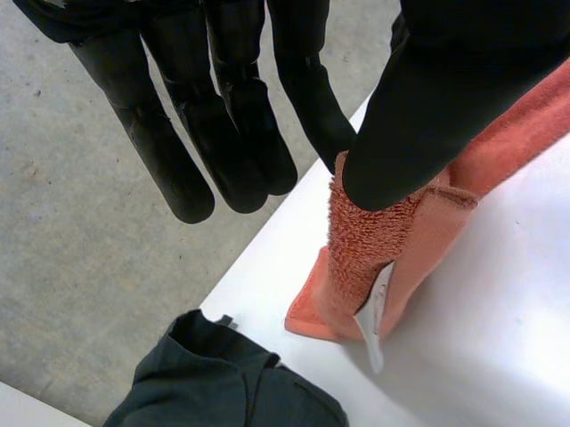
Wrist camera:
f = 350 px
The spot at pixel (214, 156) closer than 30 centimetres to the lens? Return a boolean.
True
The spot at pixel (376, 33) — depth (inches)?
35.4 inches.
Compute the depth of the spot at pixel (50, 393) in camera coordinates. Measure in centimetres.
64.2 centimetres from the camera.
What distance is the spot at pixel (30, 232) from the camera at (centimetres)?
Looks like 61.3 centimetres.
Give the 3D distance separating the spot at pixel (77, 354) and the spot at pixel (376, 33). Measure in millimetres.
About 1000 millimetres apart.
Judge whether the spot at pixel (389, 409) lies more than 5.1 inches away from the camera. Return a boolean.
True
